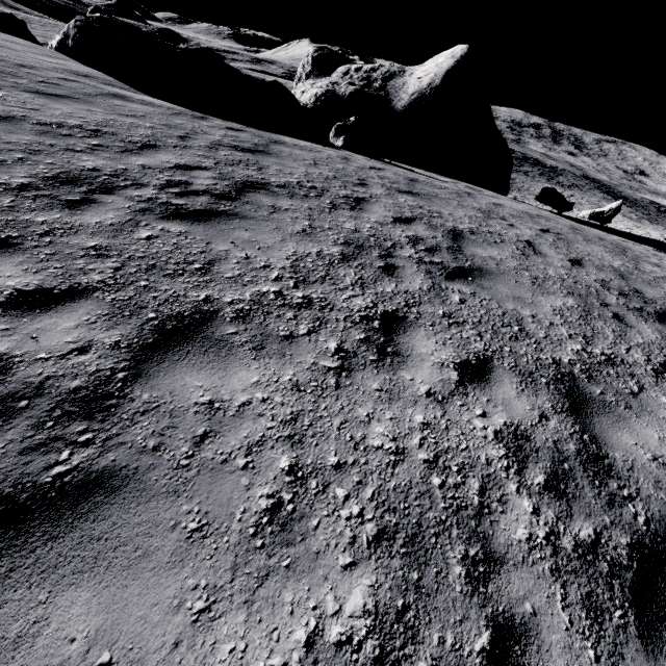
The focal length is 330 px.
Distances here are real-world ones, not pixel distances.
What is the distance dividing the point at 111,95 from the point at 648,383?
1239cm

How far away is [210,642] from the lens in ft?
5.05

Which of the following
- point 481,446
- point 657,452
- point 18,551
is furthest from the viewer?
point 657,452

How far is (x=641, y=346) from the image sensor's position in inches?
197

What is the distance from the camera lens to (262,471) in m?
2.19

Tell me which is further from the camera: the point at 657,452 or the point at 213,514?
the point at 657,452

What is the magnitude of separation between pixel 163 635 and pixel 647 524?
3.40 metres

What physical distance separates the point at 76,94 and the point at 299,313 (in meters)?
8.67

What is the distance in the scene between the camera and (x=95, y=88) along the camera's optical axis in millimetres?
8430

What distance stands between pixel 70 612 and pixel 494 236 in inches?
327

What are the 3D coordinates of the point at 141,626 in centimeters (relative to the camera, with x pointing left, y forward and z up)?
(88, 152, -135)

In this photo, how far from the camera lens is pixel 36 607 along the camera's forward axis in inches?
58.8

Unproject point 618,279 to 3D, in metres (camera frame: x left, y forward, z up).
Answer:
(-6.23, 7.26, 1.17)

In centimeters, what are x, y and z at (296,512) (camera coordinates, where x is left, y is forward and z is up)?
(23, 205, -111)

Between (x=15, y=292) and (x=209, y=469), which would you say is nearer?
(x=209, y=469)

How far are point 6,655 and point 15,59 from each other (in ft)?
42.5

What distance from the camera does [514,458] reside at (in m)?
2.78

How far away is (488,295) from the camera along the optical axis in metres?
5.04

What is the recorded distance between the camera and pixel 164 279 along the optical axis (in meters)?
3.46

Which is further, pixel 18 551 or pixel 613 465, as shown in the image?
pixel 613 465

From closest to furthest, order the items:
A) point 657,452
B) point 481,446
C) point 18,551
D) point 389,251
point 18,551
point 481,446
point 657,452
point 389,251

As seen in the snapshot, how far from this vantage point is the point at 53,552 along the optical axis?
1.65 m

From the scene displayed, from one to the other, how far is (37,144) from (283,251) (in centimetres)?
430
